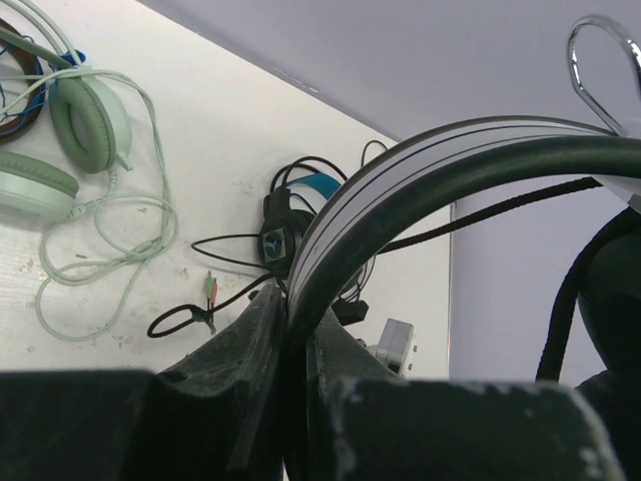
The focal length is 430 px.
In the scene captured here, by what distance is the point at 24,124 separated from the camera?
0.45 metres

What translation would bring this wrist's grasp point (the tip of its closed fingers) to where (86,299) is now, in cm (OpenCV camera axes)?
(-26.0, 4.9, 33.9)

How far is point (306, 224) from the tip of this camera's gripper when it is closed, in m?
0.44

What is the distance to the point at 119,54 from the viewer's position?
1.816ft

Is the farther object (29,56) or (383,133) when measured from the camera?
(383,133)

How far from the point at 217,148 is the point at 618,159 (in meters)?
0.59

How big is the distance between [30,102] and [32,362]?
0.907ft

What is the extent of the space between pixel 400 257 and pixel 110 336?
21.17 inches

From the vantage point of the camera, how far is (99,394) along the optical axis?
0.107ft

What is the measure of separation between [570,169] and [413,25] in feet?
1.87

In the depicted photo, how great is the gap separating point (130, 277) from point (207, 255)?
106mm

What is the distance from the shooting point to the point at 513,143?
9.2 centimetres

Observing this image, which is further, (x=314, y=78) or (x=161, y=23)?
(x=314, y=78)

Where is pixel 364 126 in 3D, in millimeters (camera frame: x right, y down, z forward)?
(83, -218, 837)

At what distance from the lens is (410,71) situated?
26.70 inches

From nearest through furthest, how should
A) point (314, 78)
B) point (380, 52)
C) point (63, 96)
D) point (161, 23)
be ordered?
point (63, 96)
point (161, 23)
point (380, 52)
point (314, 78)

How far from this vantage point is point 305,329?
0.324 feet

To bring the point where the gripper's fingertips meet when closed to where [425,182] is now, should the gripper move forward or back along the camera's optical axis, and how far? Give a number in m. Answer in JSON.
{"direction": "back", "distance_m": 0.058}

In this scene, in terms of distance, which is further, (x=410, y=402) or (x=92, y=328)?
(x=92, y=328)

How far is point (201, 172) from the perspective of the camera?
1.985 ft

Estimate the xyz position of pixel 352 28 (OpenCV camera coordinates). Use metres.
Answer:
(0.044, -0.295, 0.605)

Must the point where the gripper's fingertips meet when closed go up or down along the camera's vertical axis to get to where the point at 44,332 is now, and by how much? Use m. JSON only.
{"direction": "down", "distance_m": 0.080}

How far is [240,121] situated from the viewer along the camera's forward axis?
0.66 meters

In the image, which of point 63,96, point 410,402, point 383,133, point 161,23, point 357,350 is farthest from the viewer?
point 383,133

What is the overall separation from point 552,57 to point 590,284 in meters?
0.58

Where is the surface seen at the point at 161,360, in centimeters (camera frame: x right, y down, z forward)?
(-19.8, 14.9, 53.1)

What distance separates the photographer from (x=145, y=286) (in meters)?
0.53
